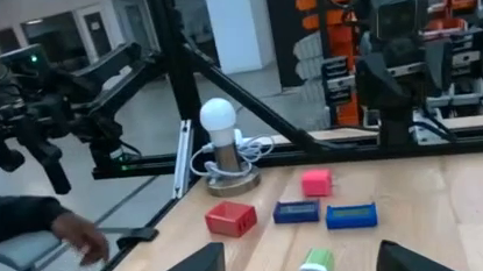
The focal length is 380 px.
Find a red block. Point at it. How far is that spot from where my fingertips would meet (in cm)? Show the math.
Where the fingertips would meet: pixel (300, 258), depth: about 10.9 cm
Red block: pixel (232, 218), depth: about 49.9 cm
Ahead = object depth - fingertip depth = 49.9 - 10.9 = 39.0 cm
Right of the fingertips: about -5.2 cm
Down from the fingertips: about 1.4 cm
Total distance = sqrt(ahead^2 + right^2 + down^2) = sqrt(39.0^2 + (-5.2)^2 + 1.4^2) = 39.4 cm
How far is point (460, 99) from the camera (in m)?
1.987
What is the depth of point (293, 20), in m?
4.145
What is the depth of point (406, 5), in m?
0.409
